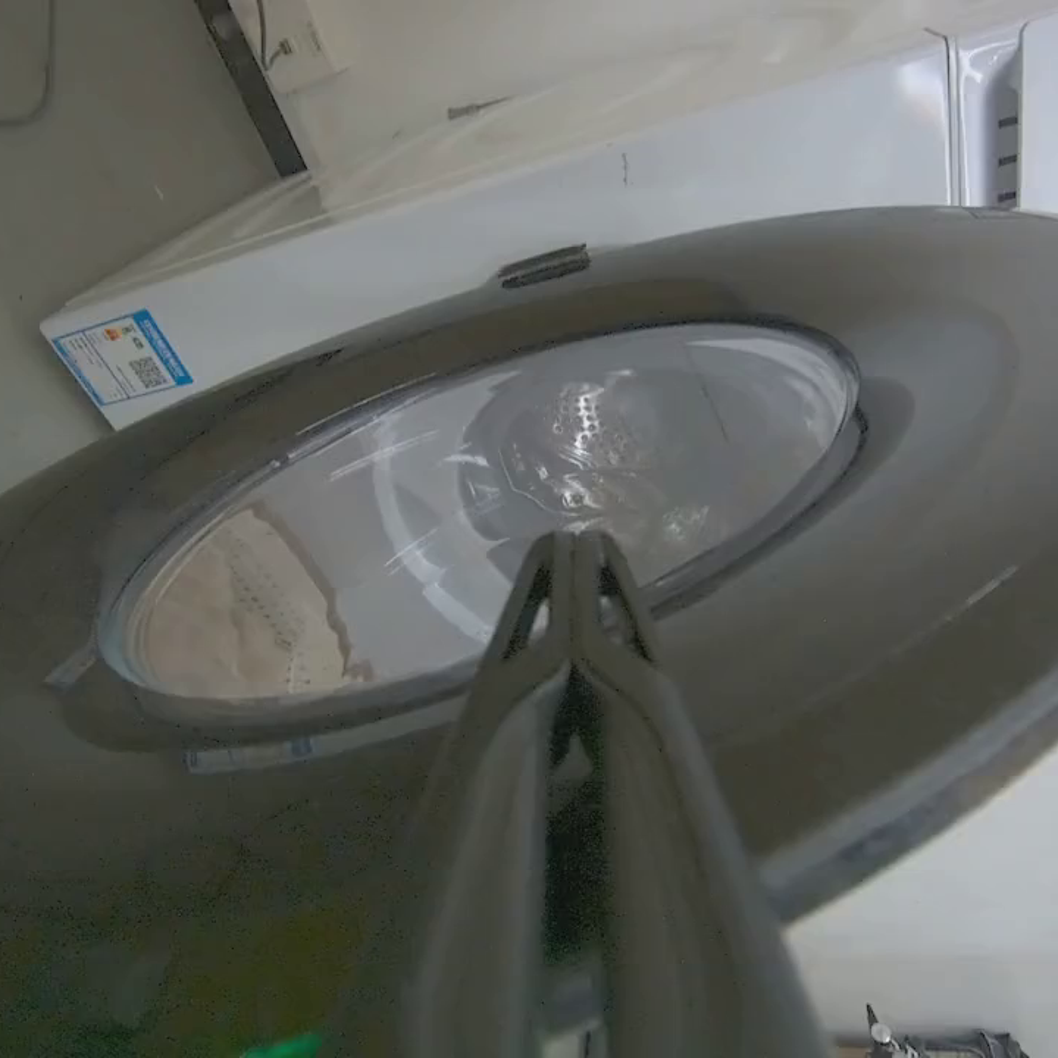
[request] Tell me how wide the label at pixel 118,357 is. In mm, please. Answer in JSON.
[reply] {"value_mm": 67}
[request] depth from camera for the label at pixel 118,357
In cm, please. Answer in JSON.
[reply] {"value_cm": 61.6}
